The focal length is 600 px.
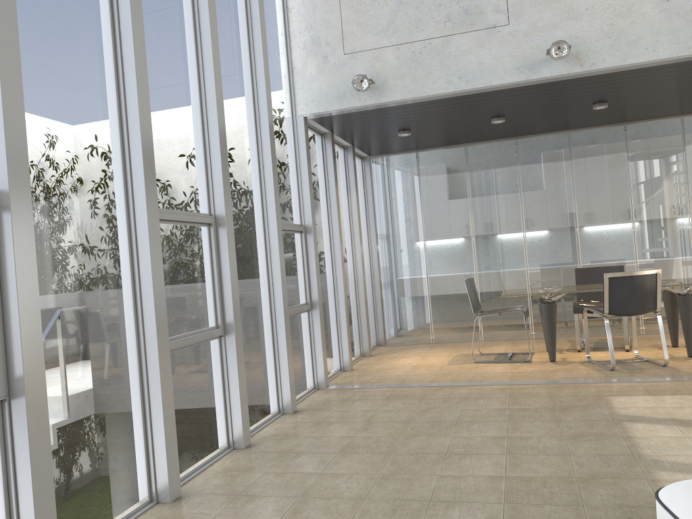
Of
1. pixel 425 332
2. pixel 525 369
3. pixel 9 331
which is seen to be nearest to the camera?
pixel 9 331

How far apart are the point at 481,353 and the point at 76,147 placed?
17.6ft

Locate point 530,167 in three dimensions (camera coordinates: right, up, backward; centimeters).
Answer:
(244, 122, -793)

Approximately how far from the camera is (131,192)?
3.26 m

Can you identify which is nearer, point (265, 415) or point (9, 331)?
point (9, 331)

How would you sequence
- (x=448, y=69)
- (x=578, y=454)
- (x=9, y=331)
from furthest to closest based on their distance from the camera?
1. (x=448, y=69)
2. (x=578, y=454)
3. (x=9, y=331)

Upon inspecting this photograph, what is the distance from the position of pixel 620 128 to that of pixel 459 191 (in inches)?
84.4

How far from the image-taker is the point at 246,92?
492cm

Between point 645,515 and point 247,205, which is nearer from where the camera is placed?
point 645,515

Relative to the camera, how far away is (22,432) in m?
2.37

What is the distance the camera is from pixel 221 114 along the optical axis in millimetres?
4195

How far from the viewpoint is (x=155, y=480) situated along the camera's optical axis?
3.25 m

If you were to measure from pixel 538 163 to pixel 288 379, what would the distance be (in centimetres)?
477

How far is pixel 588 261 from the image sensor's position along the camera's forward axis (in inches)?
306

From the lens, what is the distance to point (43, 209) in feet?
8.80

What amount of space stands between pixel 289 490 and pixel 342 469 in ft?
1.29

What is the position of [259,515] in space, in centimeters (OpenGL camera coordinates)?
(-43, -127, -297)

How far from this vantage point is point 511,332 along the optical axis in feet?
26.4

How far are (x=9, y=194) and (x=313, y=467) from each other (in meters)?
2.27

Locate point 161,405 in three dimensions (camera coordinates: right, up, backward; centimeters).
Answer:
(-100, -79, -324)

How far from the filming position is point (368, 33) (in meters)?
5.69

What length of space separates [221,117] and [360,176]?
4374mm

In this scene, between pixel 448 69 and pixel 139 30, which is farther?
pixel 448 69
